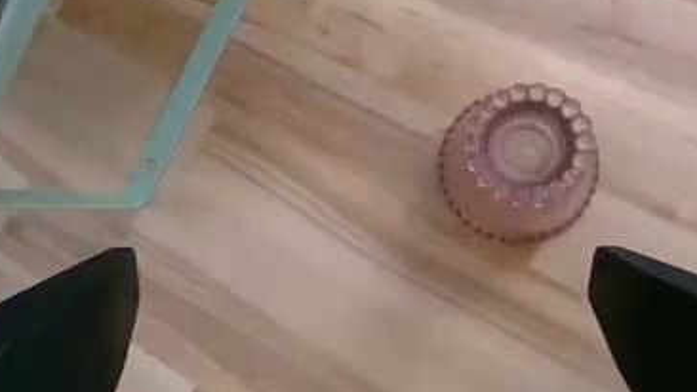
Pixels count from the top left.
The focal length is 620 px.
1. Depth estimate for the spot at pixel [67, 27], please. Use cm. Number only.
34
2. Depth estimate for the spot at pixel [90, 155], please. Use cm. Number only.
33
3. Depth estimate for the spot at pixel [366, 295], please. Use cm. Number only.
30
4. Depth estimate for the spot at pixel [657, 29], please. Use cm. Number only.
27
5. Depth estimate for the spot at pixel [406, 316], please. Use cm. Number only.
29
6. Depth estimate for the spot at pixel [530, 238], please. Use cm. Number only.
28
7. Roughly how far is the spot at pixel [67, 27] from the spot at pixel [431, 29] in the actual scene (cm)? Number only.
21
8. distance the spot at pixel [406, 316] and the spot at pixel [657, 29]
Use cm. Number only.
17
